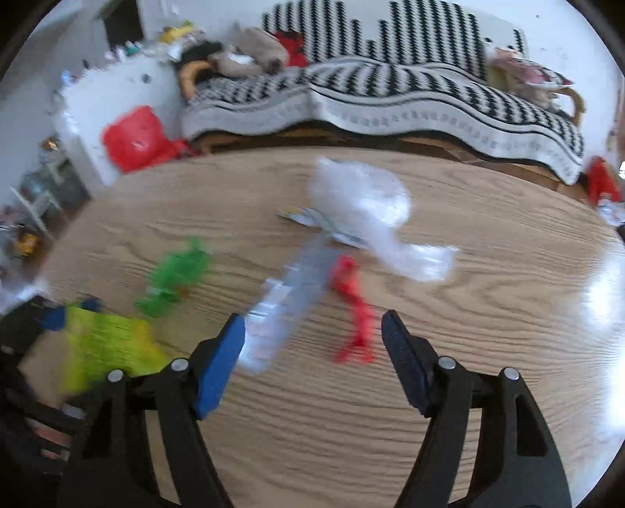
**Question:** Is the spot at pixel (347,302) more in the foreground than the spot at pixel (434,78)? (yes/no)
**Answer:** yes

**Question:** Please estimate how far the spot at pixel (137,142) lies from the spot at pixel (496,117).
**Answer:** approximately 58.6 inches

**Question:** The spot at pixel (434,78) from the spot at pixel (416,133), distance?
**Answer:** approximately 9.0 inches

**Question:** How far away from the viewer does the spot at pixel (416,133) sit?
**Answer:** approximately 24.7 inches

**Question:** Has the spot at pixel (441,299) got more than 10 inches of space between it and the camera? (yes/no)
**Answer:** no

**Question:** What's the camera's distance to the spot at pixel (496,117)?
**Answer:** approximately 18.8 inches

